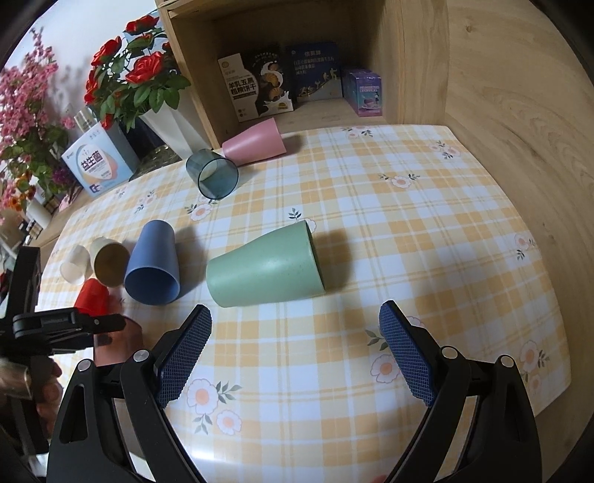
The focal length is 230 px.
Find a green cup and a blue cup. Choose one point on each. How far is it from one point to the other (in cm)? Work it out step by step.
Green cup: pixel (275, 267), depth ≈ 19.1 cm
Blue cup: pixel (151, 281), depth ≈ 26.5 cm
Gap across the image ≈ 17.8 cm
Depth gap = 26.5 − 19.1 = 7.4 cm
Straight-line distance = √(gap across the image² + depth gap²) = √(17.8² + 7.4²) = 19.3 cm
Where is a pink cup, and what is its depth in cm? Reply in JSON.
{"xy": [258, 143], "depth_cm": 36.7}
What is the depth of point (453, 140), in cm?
36.8
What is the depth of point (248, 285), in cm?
19.9
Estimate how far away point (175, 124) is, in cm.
42.3
